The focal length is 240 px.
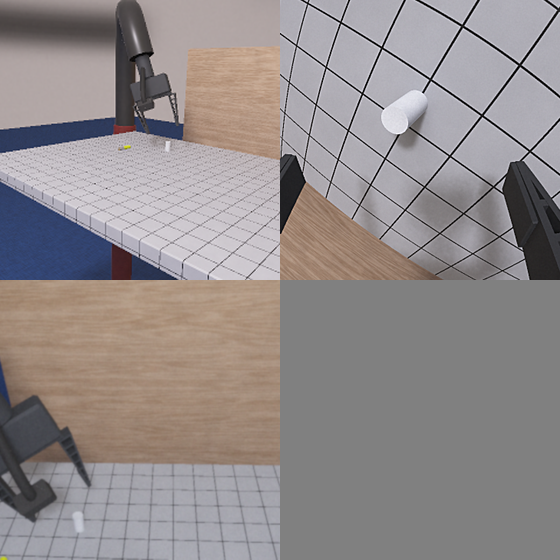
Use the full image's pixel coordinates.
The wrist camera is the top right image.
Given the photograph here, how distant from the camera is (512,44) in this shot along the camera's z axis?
0.354ft

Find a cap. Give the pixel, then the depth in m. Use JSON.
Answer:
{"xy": [404, 112], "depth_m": 0.118}

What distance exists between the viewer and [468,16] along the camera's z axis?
0.360 feet

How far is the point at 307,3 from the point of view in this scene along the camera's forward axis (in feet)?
0.461

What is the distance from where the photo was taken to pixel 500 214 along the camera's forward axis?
6.32 inches

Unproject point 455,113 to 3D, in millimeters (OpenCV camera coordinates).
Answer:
(21, -15, 139)

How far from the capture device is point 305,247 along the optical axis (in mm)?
488

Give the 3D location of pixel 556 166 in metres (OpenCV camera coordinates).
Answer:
(0.082, 0.016, 0.128)

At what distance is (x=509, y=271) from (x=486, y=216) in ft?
0.252

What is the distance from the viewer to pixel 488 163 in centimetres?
14.5

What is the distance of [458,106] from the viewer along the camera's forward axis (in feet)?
0.445

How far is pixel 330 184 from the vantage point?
223 millimetres
